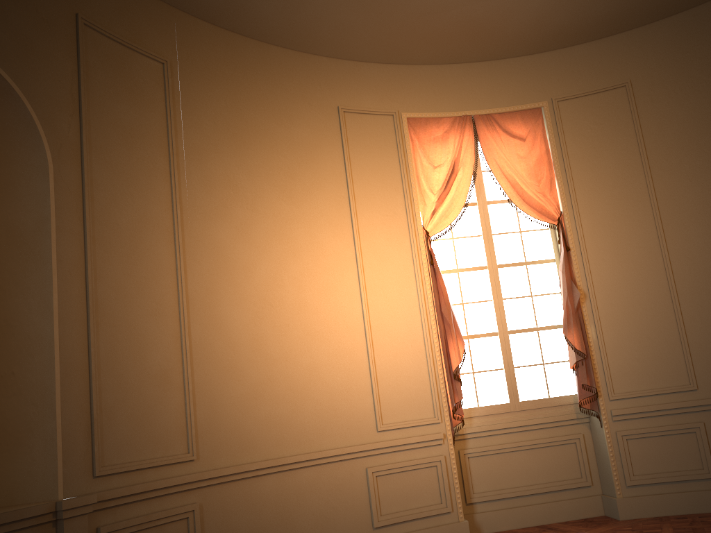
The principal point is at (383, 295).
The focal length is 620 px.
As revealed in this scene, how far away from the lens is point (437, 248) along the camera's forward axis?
224 inches

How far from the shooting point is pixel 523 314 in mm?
5646

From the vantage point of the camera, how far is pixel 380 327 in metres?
5.12

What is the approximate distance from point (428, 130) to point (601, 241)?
187 centimetres

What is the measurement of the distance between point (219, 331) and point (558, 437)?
10.1 feet

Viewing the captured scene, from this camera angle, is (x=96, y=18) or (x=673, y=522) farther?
(x=673, y=522)

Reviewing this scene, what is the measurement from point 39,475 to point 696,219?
16.9 feet

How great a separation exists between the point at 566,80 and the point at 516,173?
1034mm

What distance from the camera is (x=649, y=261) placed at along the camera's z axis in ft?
17.6

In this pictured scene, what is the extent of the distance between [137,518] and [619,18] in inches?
216

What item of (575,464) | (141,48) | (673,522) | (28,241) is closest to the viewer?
(28,241)

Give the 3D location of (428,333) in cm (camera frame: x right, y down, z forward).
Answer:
(38, 33, 523)

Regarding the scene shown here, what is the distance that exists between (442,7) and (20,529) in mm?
4592

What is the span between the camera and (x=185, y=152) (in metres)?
4.39

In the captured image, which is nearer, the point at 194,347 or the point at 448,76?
the point at 194,347

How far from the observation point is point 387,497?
482cm

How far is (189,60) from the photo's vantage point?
4.60 m

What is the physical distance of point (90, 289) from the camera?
11.6ft

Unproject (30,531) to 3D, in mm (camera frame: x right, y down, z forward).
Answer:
(-1688, 1134, 2944)

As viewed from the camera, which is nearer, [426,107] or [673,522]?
[673,522]

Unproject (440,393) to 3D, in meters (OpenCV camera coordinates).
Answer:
(0.48, 0.83, 5.17)

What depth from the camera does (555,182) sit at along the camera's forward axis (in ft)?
18.6

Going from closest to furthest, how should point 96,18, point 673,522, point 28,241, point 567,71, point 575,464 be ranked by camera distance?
point 28,241 < point 96,18 < point 673,522 < point 575,464 < point 567,71
